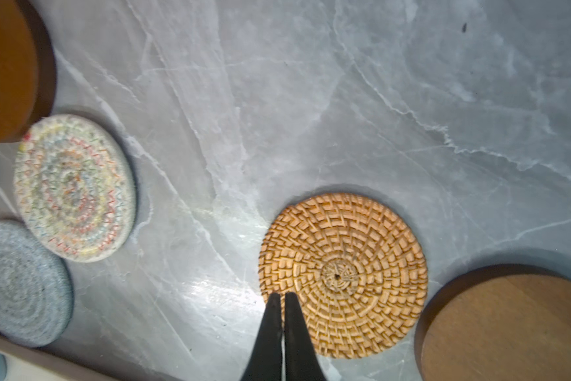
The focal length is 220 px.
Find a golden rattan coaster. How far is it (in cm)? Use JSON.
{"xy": [341, 253], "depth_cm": 14.1}
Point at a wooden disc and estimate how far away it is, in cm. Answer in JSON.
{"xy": [511, 322], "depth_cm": 12.6}
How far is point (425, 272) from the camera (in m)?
0.14
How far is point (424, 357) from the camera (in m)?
0.14
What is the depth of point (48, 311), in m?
0.19
